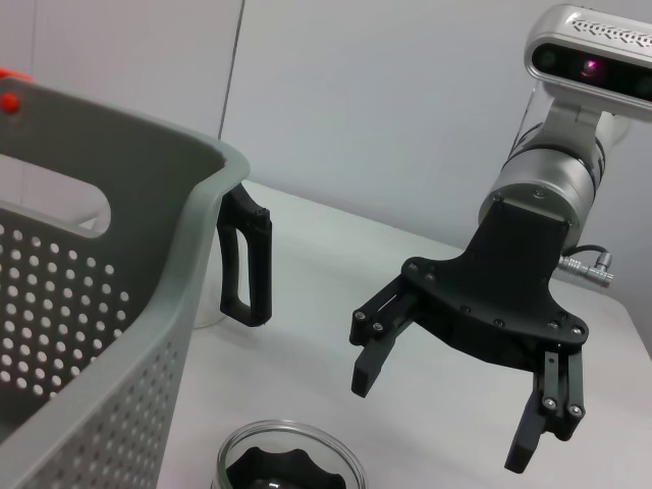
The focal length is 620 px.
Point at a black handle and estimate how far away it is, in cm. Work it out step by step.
Location: (240, 214)
Edges: (244, 189), (244, 324)
Size in the image = 324 - 189 = 135 px
Physical size ≈ 10.2 cm
Distance = focal length * physical size / size in the image = 620 * 10.2 / 135 = 46.8 cm
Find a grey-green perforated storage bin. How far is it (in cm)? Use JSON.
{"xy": [98, 310], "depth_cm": 29.9}
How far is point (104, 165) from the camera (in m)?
0.28
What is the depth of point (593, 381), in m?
0.57
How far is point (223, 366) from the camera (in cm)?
45.0
